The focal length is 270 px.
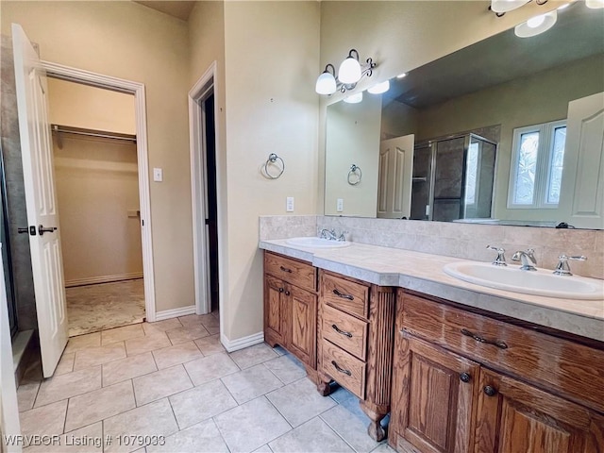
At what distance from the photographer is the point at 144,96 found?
7.63 feet

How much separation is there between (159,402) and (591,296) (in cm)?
193

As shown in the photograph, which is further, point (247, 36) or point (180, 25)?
point (180, 25)

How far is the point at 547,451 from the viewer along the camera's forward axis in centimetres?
77

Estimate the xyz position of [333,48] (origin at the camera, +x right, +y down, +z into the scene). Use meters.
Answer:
(0.24, -1.38, 2.09)

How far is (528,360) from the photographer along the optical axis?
791 millimetres

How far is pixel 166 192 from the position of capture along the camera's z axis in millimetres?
2494

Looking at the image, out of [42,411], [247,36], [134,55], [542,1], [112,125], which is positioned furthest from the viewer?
[112,125]

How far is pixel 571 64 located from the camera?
111cm

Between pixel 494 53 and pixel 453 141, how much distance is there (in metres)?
0.42

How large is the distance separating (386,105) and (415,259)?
3.51 ft

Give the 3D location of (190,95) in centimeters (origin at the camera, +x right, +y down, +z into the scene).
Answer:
(-102, -119, 246)

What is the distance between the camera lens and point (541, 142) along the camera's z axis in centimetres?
118

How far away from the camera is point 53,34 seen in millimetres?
1975

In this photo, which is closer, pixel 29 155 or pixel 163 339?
pixel 29 155

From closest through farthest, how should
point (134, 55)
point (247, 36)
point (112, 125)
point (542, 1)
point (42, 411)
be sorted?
point (542, 1) → point (42, 411) → point (247, 36) → point (134, 55) → point (112, 125)

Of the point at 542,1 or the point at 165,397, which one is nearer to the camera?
the point at 542,1

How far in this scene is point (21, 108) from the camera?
148cm

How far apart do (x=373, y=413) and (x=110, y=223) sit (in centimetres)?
376

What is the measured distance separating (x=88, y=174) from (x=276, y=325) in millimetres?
3157

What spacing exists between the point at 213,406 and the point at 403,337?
1.09 meters

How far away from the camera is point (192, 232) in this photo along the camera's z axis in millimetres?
2609

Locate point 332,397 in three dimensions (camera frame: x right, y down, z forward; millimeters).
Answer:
(175, 980, 1544)
